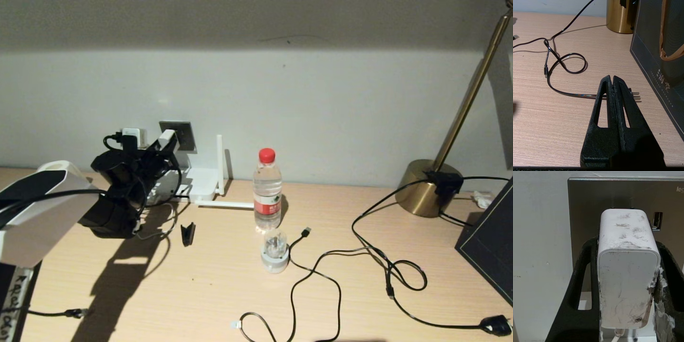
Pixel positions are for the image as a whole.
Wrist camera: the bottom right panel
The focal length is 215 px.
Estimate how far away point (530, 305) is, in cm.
18.8
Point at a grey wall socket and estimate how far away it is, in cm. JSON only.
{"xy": [680, 210], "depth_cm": 13.5}
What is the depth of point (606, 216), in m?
0.110
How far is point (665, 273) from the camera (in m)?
0.092
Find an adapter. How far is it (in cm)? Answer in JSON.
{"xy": [628, 282], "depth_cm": 9.1}
